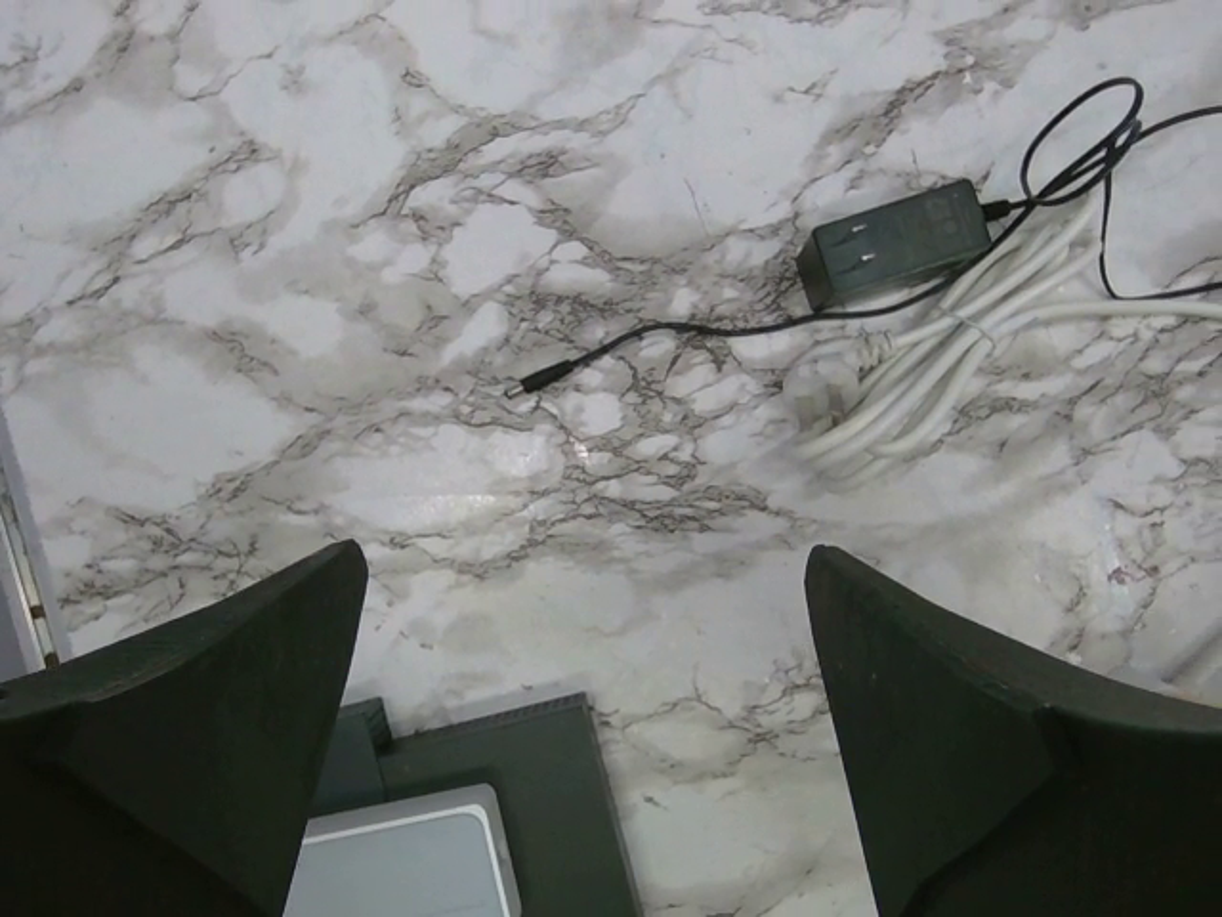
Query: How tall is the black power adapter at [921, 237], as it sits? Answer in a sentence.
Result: I'd say 4.8 cm.
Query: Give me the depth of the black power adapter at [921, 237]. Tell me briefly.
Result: 32.5 cm from the camera.
